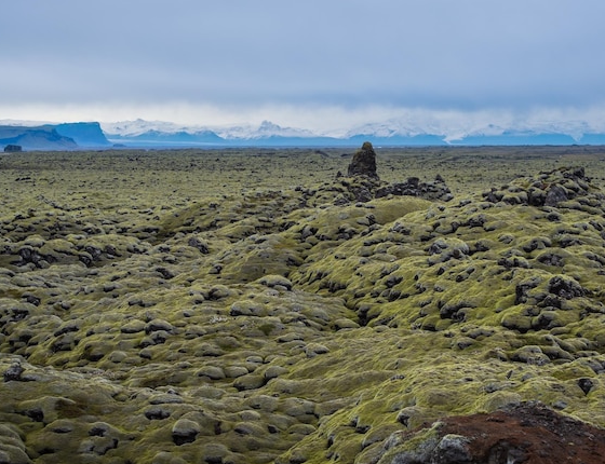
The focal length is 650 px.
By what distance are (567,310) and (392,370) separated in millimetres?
12453

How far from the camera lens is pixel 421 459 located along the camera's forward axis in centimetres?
1455

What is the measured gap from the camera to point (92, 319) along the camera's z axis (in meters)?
47.0

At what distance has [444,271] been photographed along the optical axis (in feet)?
160

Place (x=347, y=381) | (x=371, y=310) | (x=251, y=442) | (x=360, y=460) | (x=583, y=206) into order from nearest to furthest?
(x=360, y=460) < (x=251, y=442) < (x=347, y=381) < (x=371, y=310) < (x=583, y=206)

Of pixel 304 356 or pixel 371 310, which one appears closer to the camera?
pixel 304 356

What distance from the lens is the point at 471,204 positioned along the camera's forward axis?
63275 mm

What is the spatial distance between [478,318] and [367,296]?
36.2 feet

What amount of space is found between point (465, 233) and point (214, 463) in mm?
36375

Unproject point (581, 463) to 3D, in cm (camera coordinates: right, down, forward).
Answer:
(565, 469, 1311)

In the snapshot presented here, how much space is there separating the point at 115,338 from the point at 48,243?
34.7m

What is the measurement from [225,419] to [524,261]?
2659 cm

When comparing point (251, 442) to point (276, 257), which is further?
point (276, 257)

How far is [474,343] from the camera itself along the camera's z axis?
36.5 meters

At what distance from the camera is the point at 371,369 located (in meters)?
34.5

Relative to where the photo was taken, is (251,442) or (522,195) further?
(522,195)

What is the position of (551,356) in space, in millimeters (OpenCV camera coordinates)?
(12964, 6501, 33824)

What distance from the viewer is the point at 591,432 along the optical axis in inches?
575

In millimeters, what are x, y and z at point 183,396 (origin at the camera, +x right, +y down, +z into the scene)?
(-5975, 8247, 32296)

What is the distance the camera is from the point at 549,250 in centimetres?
4823

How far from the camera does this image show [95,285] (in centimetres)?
5673

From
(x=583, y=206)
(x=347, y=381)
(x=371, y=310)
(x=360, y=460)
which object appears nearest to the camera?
(x=360, y=460)

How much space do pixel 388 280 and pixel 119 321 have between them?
20358 millimetres
